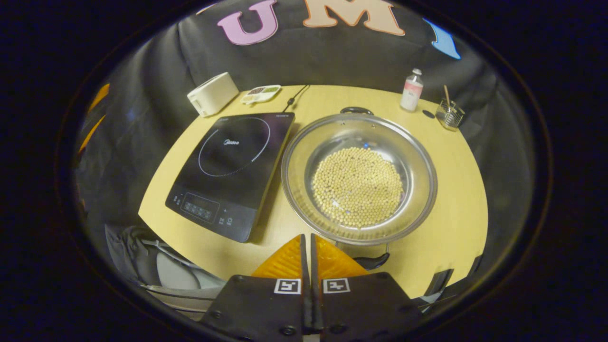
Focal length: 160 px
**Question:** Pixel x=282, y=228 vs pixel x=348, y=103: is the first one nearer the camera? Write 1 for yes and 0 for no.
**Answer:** 1

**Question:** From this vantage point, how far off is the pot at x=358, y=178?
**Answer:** 26.4cm

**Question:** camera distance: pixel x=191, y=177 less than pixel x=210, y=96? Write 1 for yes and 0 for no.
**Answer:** 1

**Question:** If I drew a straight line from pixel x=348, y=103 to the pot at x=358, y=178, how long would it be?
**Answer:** 31.1cm

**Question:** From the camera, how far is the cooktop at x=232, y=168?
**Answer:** 25.2cm

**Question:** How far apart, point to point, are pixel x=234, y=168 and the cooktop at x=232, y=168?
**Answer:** 0.3cm

